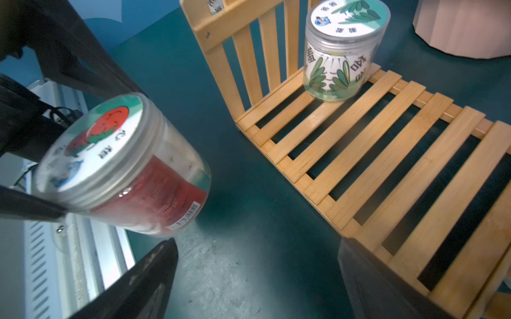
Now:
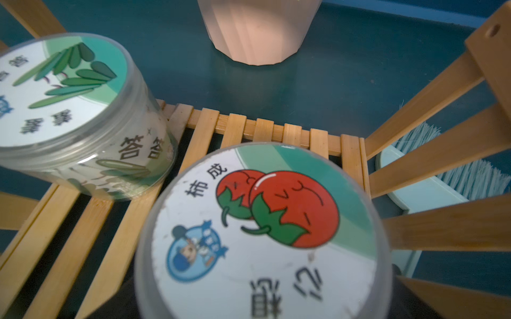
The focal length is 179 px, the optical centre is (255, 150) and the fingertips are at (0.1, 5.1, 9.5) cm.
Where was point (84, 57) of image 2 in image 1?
[363, 6]
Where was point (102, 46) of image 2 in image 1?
[375, 1]
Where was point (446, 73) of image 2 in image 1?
out of view
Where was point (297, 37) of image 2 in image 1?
out of view
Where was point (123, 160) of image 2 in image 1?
[350, 68]
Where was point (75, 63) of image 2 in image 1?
[359, 8]
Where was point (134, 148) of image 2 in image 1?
[358, 65]
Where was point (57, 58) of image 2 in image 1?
[350, 5]
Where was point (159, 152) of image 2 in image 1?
[359, 78]
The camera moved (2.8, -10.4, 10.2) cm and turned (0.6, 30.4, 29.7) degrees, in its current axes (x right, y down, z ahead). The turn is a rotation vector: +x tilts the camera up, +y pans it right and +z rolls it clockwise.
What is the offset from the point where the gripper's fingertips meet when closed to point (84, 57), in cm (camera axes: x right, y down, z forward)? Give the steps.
Same point in image 1: (363, 6)
Lens distortion: small, but non-square pixels can throw off triangulation
Depth by eye ≈ 10.7 cm
Right of the camera ≈ -10.3 cm
Down from the camera ≈ -5.2 cm
From the fingertips = (right, down, depth) - fingertips = (-10.3, -5.2, 10.7) - (0.1, 5.1, 9.5) = (-10.4, -10.3, 1.2) cm
Between the fingers? no
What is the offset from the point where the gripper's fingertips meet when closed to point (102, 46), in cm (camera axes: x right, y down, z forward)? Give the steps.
Same point in image 1: (375, 1)
Lens distortion: small, but non-square pixels can throw off triangulation
Depth by eye ≈ 11.1 cm
Right of the camera ≈ -9.6 cm
Down from the camera ≈ -6.0 cm
From the fingertips = (right, down, depth) - fingertips = (-9.6, -6.0, 11.1) - (0.1, 5.1, 9.5) = (-9.7, -11.1, 1.6) cm
Between the fingers? no
